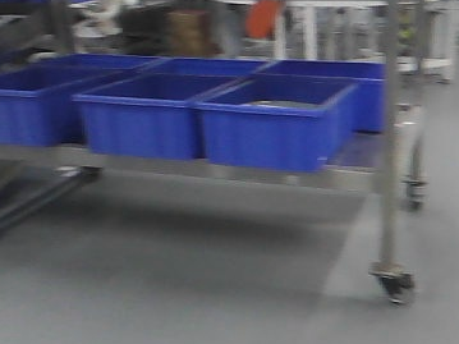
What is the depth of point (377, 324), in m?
1.71
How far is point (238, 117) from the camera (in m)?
1.64
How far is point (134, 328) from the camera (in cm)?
173.5
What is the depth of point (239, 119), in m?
1.64
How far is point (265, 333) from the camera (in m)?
1.70
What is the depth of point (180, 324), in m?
1.72
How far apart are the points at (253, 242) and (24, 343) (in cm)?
80.6
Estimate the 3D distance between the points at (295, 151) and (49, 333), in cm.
83.7
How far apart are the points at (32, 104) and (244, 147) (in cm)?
70.4
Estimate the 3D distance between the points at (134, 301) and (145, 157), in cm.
42.3
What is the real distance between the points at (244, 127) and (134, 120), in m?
0.35
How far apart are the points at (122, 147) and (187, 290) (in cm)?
47.4
